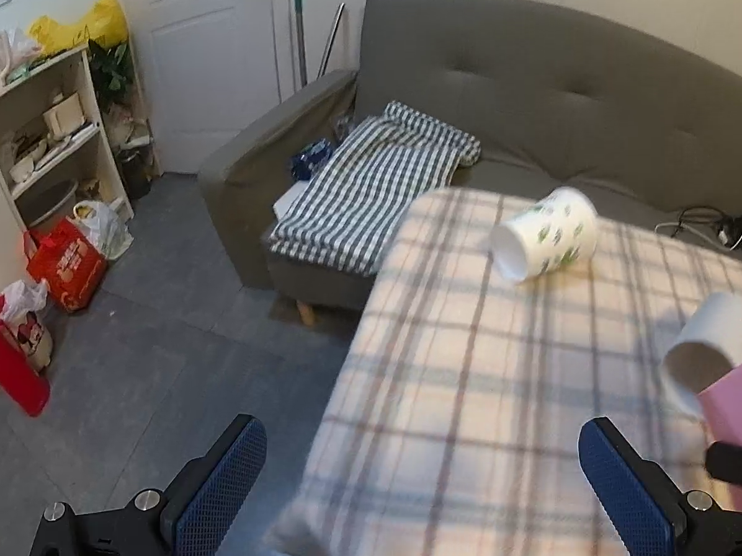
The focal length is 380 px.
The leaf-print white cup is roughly 6 centimetres across.
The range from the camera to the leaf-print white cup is 30 centimetres.
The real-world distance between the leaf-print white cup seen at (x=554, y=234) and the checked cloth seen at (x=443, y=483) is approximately 21 centimetres.
